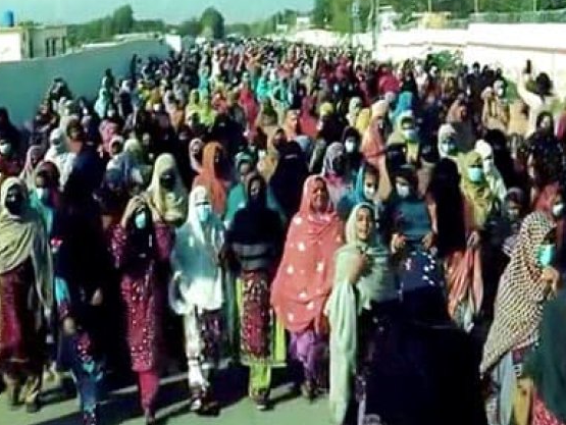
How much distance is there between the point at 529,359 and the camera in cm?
502

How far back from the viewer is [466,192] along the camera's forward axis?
846 centimetres

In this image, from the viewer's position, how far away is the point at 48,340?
7.88 m

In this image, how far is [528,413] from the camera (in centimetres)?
498

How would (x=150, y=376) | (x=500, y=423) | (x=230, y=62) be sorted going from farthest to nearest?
(x=230, y=62) → (x=150, y=376) → (x=500, y=423)

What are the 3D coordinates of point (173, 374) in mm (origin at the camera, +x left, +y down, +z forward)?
(683, 1014, 8210)

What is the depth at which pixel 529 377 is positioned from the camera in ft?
16.4

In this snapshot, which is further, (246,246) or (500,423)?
(246,246)

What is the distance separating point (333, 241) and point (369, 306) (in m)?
0.98

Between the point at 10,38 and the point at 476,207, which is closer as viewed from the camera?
the point at 476,207

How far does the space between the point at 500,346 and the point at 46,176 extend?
329 centimetres

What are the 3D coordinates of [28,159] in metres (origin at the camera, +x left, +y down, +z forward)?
(2.05, -0.43, 10.56)

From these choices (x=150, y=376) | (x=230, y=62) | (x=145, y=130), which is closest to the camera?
(x=150, y=376)

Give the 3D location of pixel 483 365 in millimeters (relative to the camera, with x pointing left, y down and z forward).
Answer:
(-872, 664, 5711)

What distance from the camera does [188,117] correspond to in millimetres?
15158

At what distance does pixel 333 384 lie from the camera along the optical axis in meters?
6.21

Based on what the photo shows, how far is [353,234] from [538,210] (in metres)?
1.32

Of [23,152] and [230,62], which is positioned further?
[230,62]

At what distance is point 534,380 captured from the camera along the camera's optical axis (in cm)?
495

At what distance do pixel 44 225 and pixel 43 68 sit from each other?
23.0 m

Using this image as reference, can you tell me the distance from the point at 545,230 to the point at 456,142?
16.2ft

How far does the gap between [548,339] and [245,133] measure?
930 cm

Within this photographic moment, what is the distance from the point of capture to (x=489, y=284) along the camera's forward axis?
705cm
